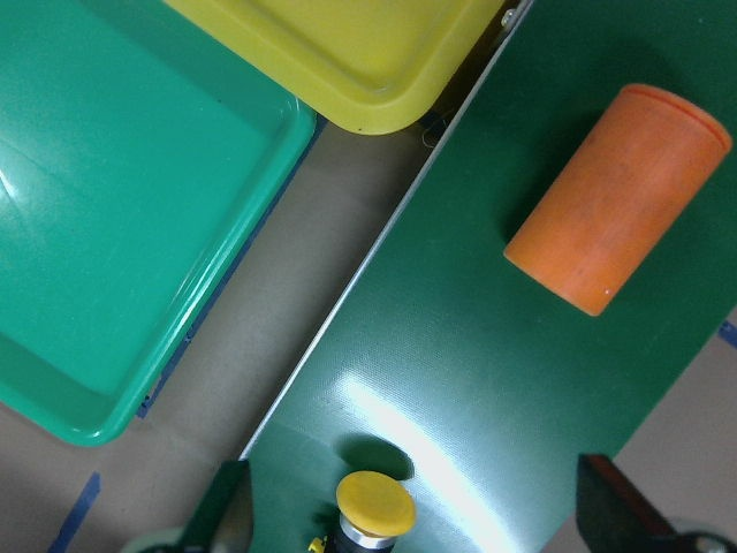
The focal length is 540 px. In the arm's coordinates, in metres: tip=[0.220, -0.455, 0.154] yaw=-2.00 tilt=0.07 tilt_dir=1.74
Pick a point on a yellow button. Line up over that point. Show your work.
Yellow button: at (374, 501)
Going straight down, the gripper lands at: (407, 368)
Error right in the image ≈ -0.016 m
Error up in the image ≈ -0.060 m
Image right, in the arm's axes = (cos(yaw), sin(yaw)) = (cos(-2.00), sin(-2.00)) = (-0.416, -0.909)
Image up, in the arm's axes = (-sin(yaw), cos(yaw)) = (0.909, -0.416)
Move = error right * image right + error up * image up = -0.016 * (-0.416, -0.909) + (-0.060) * (0.909, -0.416) = (-0.048, 0.040) m
Target = tip + move = (0.220, -0.455) + (-0.048, 0.040) = (0.172, -0.415) m
Length of the move = sqrt((-0.048)^2 + 0.040^2) = 0.062 m
Already lined up (within 0.02 m)? 0.062 >= 0.02, so no
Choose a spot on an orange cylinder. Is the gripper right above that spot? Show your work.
Orange cylinder: at (653, 149)
Going straight down, the gripper lands at: (407, 368)
Error right in the image ≈ 0.093 m
Error up in the image ≈ 0.095 m
Image right, in the arm's axes = (cos(yaw), sin(yaw)) = (cos(-2.00), sin(-2.00)) = (-0.416, -0.909)
Image up, in the arm's axes = (-sin(yaw), cos(yaw)) = (0.909, -0.416)
Move = error right * image right + error up * image up = 0.093 * (-0.416, -0.909) + 0.095 * (0.909, -0.416) = (0.048, -0.124) m
Target = tip + move = (0.220, -0.455) + (0.048, -0.124) = (0.268, -0.579) m
Length of the move = sqrt(0.048^2 + (-0.124)^2) = 0.133 m
Lined up (within 0.02 m)? 0.133 >= 0.02, so no
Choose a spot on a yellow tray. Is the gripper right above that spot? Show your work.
Yellow tray: at (372, 62)
Going straight down, the gripper lands at: (407, 368)
Error right in the image ≈ -0.016 m
Error up in the image ≈ 0.152 m
Image right, in the arm's axes = (cos(yaw), sin(yaw)) = (cos(-2.00), sin(-2.00)) = (-0.416, -0.909)
Image up, in the arm's axes = (-sin(yaw), cos(yaw)) = (0.909, -0.416)
Move = error right * image right + error up * image up = -0.016 * (-0.416, -0.909) + 0.152 * (0.909, -0.416) = (0.145, -0.049) m
Target = tip + move = (0.220, -0.455) + (0.145, -0.049) = (0.365, -0.504) m
Length of the move = sqrt(0.145^2 + (-0.049)^2) = 0.153 m
Lined up (within 0.02 m)? 0.153 >= 0.02, so no
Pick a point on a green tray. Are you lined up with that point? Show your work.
Green tray: at (150, 149)
Going straight down, the gripper lands at: (407, 368)
Error right in the image ≈ -0.143 m
Error up in the image ≈ 0.111 m
Image right, in the arm's axes = (cos(yaw), sin(yaw)) = (cos(-2.00), sin(-2.00)) = (-0.416, -0.909)
Image up, in the arm's axes = (-sin(yaw), cos(yaw)) = (0.909, -0.416)
Move = error right * image right + error up * image up = -0.143 * (-0.416, -0.909) + 0.111 * (0.909, -0.416) = (0.160, 0.084) m
Target = tip + move = (0.220, -0.455) + (0.160, 0.084) = (0.380, -0.371) m
Length of the move = sqrt(0.160^2 + 0.084^2) = 0.181 m
Lined up (within 0.02 m)? 0.181 >= 0.02, so no
